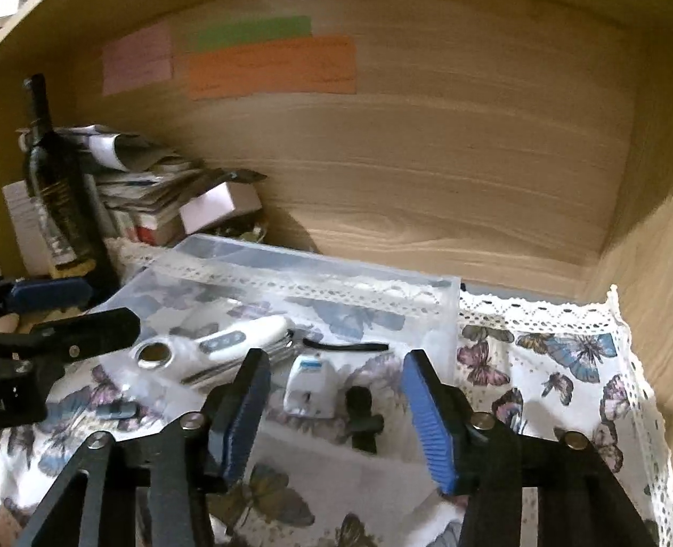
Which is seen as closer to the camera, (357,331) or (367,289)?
(357,331)

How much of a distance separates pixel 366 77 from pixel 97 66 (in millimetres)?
417

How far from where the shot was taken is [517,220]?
33.1 centimetres

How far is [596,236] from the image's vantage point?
304 millimetres

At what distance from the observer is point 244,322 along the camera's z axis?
286 millimetres

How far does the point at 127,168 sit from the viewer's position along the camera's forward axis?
31.4 centimetres

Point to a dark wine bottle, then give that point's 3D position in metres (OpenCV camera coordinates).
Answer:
[61, 197], at (-0.291, -0.082, 0.252)

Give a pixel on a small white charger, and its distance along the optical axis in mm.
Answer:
[309, 384], 207 mm

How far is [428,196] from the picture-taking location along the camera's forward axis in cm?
34.8

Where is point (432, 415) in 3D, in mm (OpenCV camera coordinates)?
(28, 41, 86)

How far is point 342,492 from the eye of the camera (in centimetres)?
17.7

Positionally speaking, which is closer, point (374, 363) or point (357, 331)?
point (374, 363)

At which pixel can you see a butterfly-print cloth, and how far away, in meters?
[557, 352], 0.265 meters

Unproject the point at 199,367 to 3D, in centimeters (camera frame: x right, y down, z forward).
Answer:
(-10.8, 7.4, 23.7)

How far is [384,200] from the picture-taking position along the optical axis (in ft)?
1.20

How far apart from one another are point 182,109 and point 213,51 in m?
0.09

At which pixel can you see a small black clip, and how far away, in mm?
(362, 418), 205 mm

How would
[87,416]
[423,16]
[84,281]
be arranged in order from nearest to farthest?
[84,281] < [87,416] < [423,16]

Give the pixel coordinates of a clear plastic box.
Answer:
(450, 293)

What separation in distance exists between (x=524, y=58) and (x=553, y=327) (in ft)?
0.90

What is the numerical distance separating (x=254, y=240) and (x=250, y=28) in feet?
0.81

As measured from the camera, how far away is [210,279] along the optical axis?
1.115 ft
